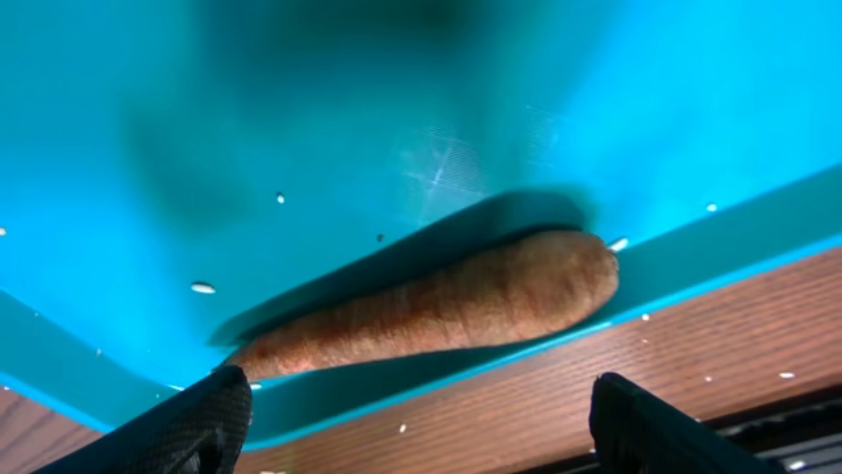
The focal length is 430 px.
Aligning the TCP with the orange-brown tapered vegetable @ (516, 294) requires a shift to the right.
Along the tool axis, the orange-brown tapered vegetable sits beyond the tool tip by 1.8 centimetres.
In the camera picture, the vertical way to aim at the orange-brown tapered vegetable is up.
